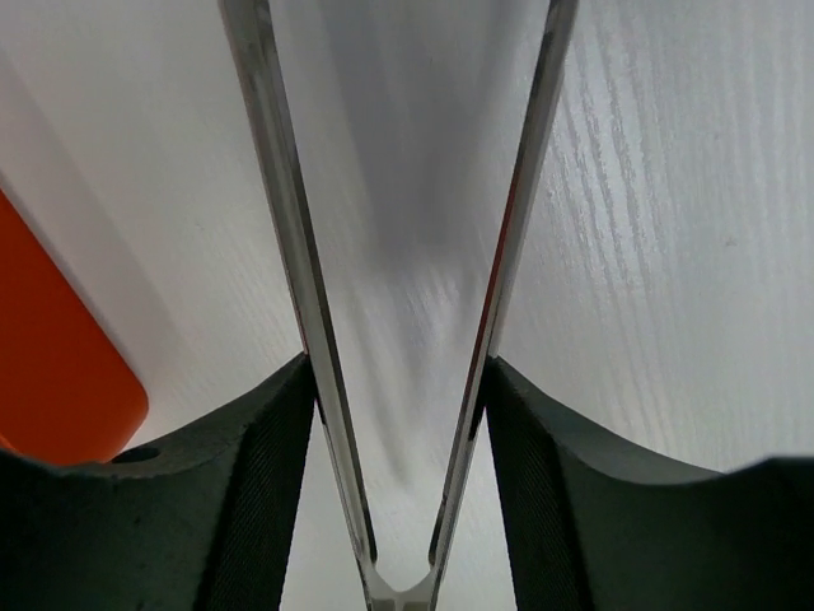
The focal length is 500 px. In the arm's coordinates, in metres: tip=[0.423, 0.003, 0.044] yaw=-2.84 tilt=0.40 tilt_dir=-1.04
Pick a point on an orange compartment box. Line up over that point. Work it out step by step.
Orange compartment box: at (71, 397)
Where the gripper would land: (408, 321)
Offset right in the picture ≈ -0.111 m
Offset up in the picture ≈ -0.020 m
Picture right, in the arm's axes = (cos(yaw), sin(yaw)) = (cos(-2.84), sin(-2.84)) = (-0.955, -0.297)
Picture up, in the arm's axes = (-sin(yaw), cos(yaw)) = (0.297, -0.955)
Move = offset right · picture right + offset up · picture up = -0.111 · (-0.955, -0.297) + (-0.020) · (0.297, -0.955) = (0.100, 0.052) m
Goal = tip + move = (0.423, 0.003) + (0.100, 0.052) = (0.523, 0.055) m
Distance to move = √(0.100² + 0.052²) = 0.113 m
Lined up already (within 0.02 m)? 0.113 ≥ 0.02, so no
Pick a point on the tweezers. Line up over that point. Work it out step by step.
Tweezers: at (249, 24)
Where the gripper would land: (408, 321)
Offset right in the picture ≈ -0.042 m
Offset up in the picture ≈ 0.091 m
Picture right, in the arm's axes = (cos(yaw), sin(yaw)) = (cos(-2.84), sin(-2.84)) = (-0.955, -0.297)
Picture up, in the arm's axes = (-sin(yaw), cos(yaw)) = (0.297, -0.955)
Move = offset right · picture right + offset up · picture up = -0.042 · (-0.955, -0.297) + 0.091 · (0.297, -0.955) = (0.067, -0.074) m
Goal = tip + move = (0.423, 0.003) + (0.067, -0.074) = (0.490, -0.071) m
Distance to move = √(0.067² + (-0.074)²) = 0.100 m
Lined up already (within 0.02 m)? 0.100 ≥ 0.02, so no
